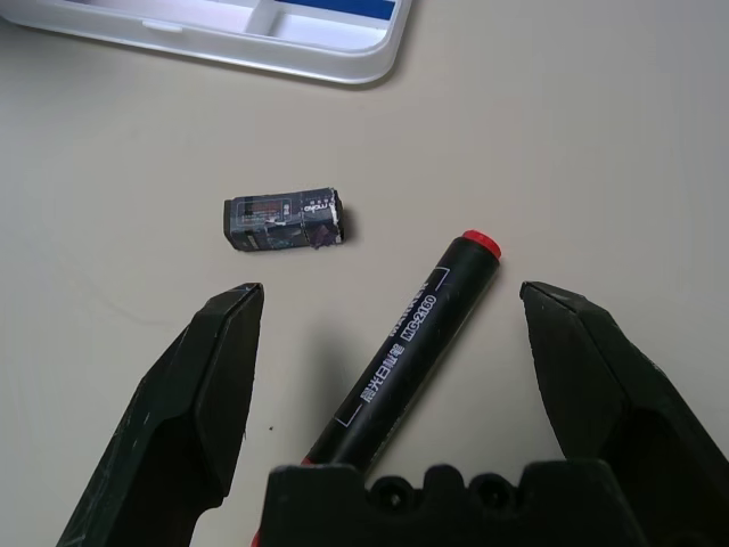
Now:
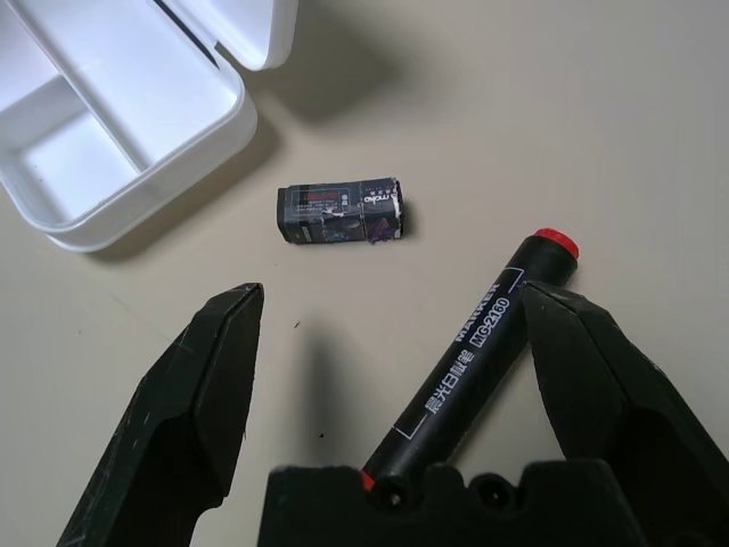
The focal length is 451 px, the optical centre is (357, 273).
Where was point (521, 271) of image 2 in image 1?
[446, 271]
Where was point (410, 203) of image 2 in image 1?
[349, 210]
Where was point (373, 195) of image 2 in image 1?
[312, 204]
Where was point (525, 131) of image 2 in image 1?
[456, 140]
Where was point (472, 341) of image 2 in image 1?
[402, 335]
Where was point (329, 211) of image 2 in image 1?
[272, 220]
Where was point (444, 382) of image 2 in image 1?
[378, 373]
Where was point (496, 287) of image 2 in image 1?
[425, 286]
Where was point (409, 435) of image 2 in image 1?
[346, 424]
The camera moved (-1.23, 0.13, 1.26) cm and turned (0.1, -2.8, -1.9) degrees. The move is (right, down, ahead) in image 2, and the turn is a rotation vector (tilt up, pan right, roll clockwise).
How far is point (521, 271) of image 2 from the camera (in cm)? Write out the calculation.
In image 1: (446, 271)
Lens distortion: small
With the camera's turn undone = (446, 271) rotated by (-0.1, 2.8, 1.9) degrees = (469, 275)
Disparity in x = 469 − 521 = -52 px
Pixels from centre = 469 − 357 = 112 px
Depth = (focal length × move right − pixels from centre × move ahead) / disparity = (451 × (-1.23) − 112 × 1.26) / (-52) = (-554.73 − 141.12) / (-52) = -695.85 / (-52) = 13.4 cm
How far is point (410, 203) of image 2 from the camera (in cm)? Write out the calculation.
In image 1: (349, 210)
Lens distortion: small
With the camera's turn undone = (349, 210) rotated by (-0.1, 2.8, 1.9) degrees = (373, 211)
Disparity in x = 373 − 410 = -37 px
Pixels from centre = 373 − 357 = 16 px
Depth = (focal length × move right − pixels from centre × move ahead) / disparity = (451 × (-1.23) − 16 × 1.26) / (-37) = (-554.73 − 20.16) / (-37) = -574.89 / (-37) = 15.5 cm
